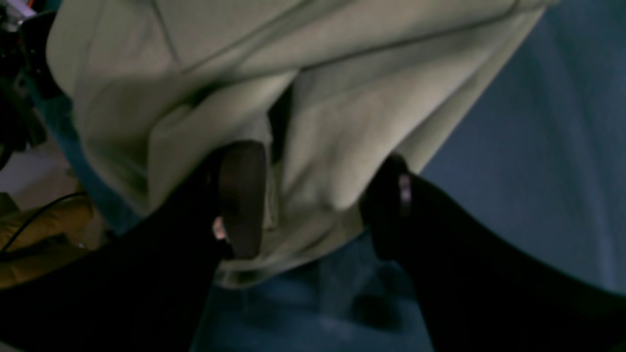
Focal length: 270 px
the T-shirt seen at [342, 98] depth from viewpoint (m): 0.09
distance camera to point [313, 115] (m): 0.10
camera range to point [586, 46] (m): 0.09
